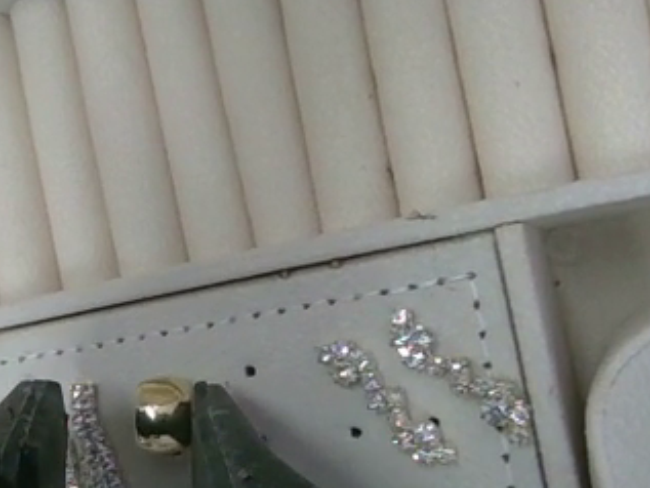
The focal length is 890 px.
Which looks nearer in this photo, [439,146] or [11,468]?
[11,468]

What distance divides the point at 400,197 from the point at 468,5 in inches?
1.22

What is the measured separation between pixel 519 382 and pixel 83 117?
0.299 ft

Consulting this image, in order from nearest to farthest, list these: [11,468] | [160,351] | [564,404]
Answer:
[11,468] → [564,404] → [160,351]

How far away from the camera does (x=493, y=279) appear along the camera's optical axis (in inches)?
5.39

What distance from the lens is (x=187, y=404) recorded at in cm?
15.1

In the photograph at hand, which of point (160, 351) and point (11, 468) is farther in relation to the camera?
point (160, 351)

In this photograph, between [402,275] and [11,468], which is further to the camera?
[402,275]

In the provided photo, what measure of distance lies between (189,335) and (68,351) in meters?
0.025

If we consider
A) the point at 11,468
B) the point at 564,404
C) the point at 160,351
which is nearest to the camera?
the point at 11,468

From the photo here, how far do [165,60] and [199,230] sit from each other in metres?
0.032

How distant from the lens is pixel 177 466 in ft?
0.497

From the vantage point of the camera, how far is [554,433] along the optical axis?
0.132 m

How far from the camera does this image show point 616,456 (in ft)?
0.405

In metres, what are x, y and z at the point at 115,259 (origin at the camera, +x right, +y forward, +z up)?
(-0.039, 0.163, -0.003)

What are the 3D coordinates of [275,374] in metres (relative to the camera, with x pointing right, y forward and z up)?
(-0.008, 0.147, -0.021)

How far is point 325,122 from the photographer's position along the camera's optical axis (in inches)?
5.95

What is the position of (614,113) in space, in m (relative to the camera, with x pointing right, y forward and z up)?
(0.040, 0.138, 0.018)

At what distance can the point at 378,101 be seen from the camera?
0.495 feet

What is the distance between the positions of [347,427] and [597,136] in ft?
0.187

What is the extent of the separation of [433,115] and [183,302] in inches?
2.01

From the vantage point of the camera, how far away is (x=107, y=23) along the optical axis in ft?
0.532

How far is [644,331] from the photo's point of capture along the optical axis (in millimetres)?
121
